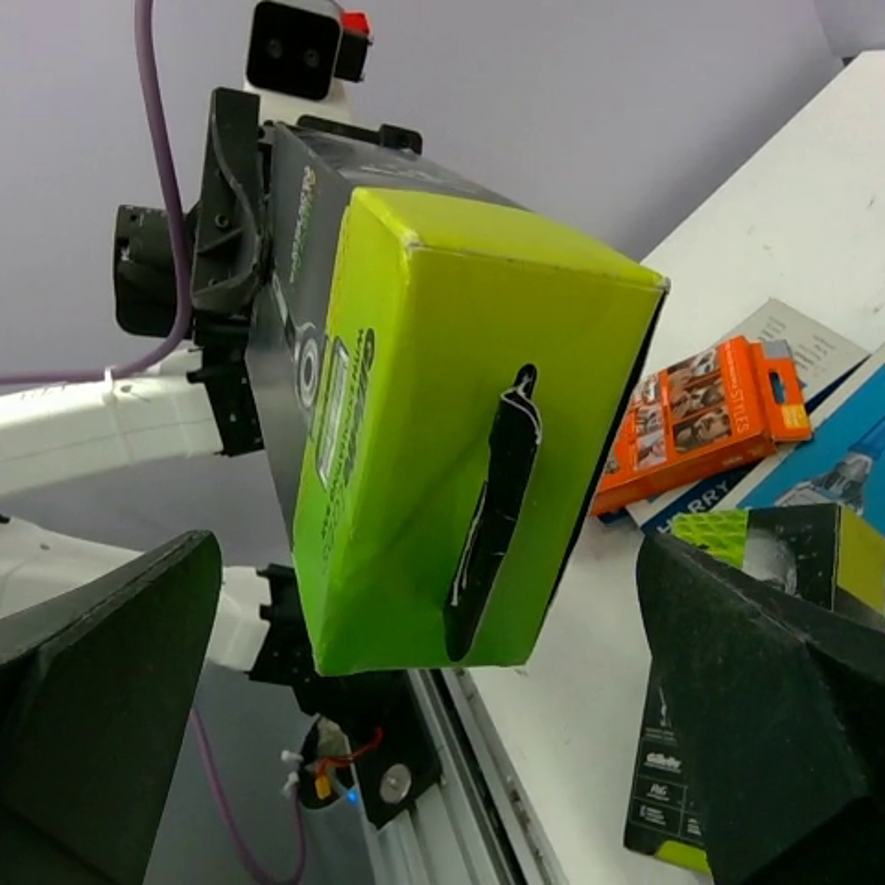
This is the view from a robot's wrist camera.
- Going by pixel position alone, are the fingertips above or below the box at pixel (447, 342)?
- below
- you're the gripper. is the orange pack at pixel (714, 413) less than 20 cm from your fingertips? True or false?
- false
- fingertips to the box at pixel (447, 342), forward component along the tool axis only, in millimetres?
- 13 mm
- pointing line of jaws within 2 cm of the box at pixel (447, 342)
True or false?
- false
